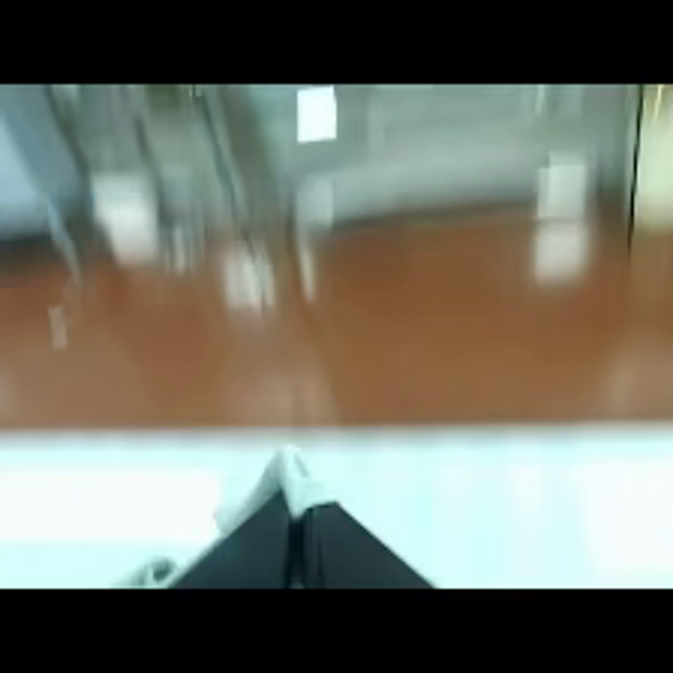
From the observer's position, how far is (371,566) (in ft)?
0.472

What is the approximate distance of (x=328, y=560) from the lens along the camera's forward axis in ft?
0.516

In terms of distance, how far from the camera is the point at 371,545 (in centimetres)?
15.3
